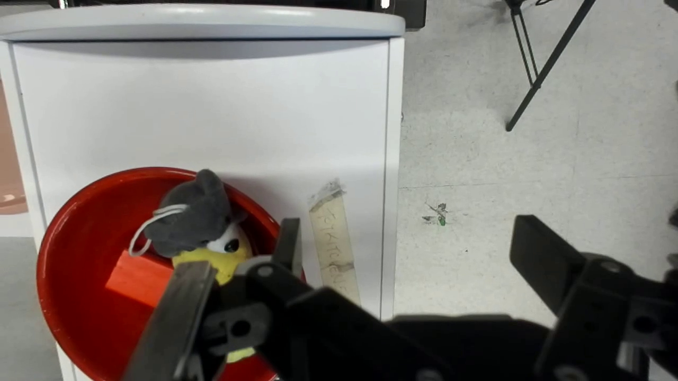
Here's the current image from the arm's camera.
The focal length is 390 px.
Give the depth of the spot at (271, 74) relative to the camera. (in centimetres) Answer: Approximately 24.7 cm
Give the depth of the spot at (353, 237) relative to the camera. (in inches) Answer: Approximately 10.8 in
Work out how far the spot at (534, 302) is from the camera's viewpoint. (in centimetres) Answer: Approximately 127.0 cm
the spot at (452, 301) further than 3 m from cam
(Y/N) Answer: N
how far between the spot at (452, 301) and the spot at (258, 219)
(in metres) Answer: Approximately 1.193 m
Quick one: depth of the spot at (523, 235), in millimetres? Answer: Approximately 154 mm
